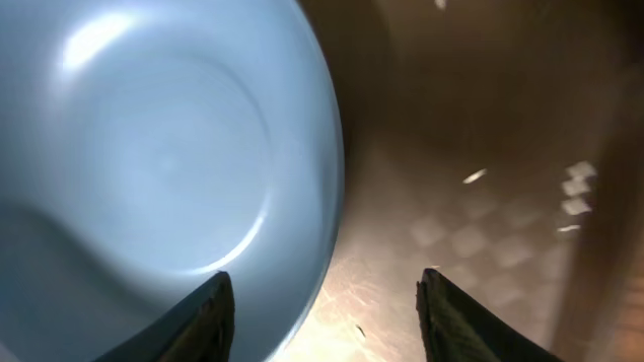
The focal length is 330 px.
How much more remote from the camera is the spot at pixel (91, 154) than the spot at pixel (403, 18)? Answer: approximately 4.1 centimeters
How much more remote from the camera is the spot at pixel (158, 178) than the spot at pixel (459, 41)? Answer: approximately 3.8 centimeters
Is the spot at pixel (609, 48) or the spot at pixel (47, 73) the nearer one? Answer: the spot at pixel (609, 48)
